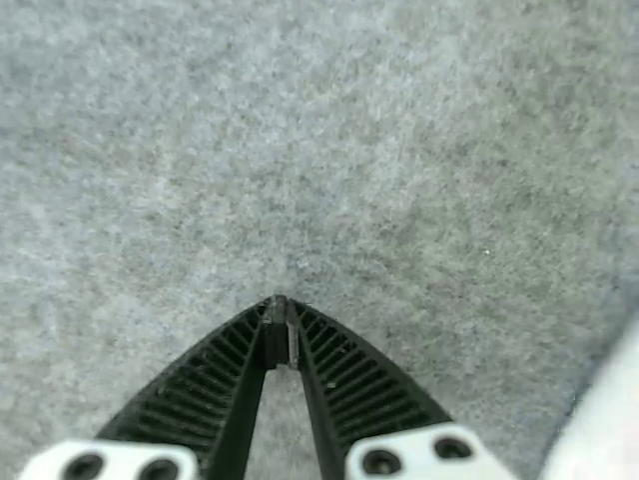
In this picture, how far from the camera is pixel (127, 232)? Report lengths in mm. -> 120 mm.
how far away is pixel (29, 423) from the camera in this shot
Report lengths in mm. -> 128 mm.
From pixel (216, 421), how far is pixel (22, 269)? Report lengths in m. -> 0.074 m.
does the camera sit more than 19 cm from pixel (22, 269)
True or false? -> False.
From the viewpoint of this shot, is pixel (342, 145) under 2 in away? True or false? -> False.
